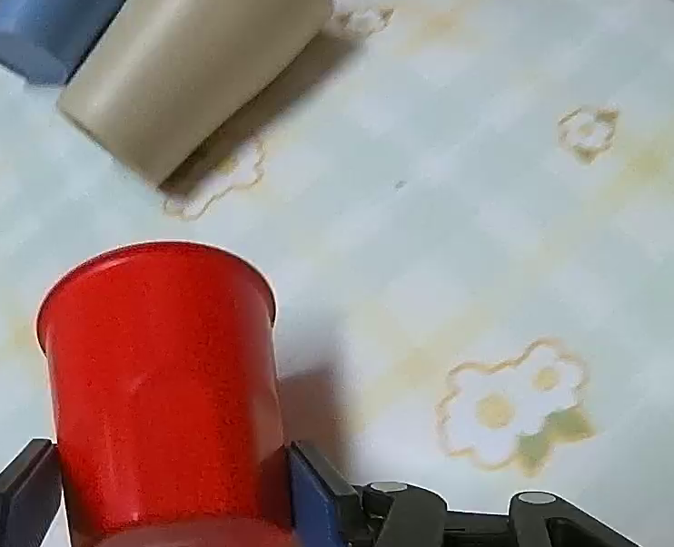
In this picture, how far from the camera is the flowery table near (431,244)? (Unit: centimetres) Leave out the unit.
21.9
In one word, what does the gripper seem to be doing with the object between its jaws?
Grasping
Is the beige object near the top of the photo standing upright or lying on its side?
It is lying on its side.
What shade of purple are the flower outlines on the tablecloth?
They're yellow-orange, not purple.
